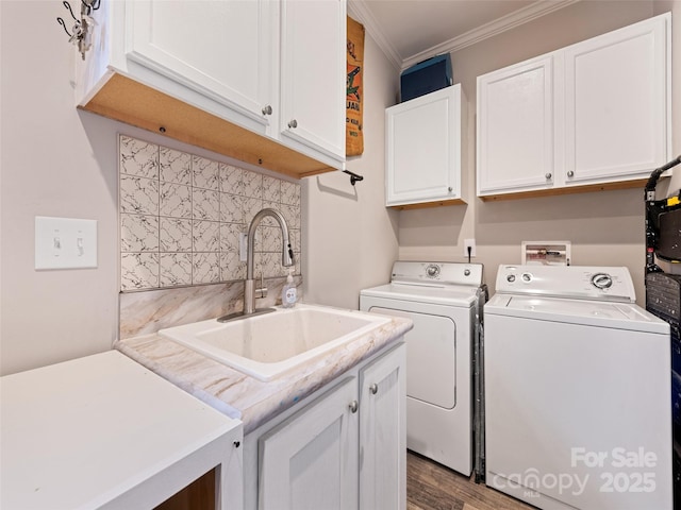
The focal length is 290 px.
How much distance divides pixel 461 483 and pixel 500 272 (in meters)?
1.28

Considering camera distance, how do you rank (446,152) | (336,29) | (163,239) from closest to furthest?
(163,239)
(336,29)
(446,152)

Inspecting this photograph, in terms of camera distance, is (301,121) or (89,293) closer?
(89,293)

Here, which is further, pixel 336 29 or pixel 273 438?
pixel 336 29

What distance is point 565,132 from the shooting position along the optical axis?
5.49ft

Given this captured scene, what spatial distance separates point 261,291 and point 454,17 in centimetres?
235

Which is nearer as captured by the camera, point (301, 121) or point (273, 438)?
point (273, 438)

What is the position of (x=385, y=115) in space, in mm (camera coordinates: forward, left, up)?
(2330, -369, 1142)

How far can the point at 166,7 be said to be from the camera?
2.27ft

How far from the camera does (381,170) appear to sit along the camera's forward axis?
232cm

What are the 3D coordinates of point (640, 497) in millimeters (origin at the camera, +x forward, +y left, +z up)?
(1210, -1269, -1030)

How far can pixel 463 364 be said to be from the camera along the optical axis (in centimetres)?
159

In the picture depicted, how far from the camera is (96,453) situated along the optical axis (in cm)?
40

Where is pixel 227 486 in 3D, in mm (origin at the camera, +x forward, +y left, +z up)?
(476, 189, -385)

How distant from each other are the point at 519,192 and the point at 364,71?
4.56 feet

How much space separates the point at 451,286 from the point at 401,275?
41cm

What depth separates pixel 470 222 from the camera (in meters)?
2.28

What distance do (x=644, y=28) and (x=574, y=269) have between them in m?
1.30

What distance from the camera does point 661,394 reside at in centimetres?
115

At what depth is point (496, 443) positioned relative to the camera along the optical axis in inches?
59.5

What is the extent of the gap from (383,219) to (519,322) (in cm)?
125

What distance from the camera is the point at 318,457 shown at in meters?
0.72

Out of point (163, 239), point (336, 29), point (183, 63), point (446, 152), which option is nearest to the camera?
point (183, 63)
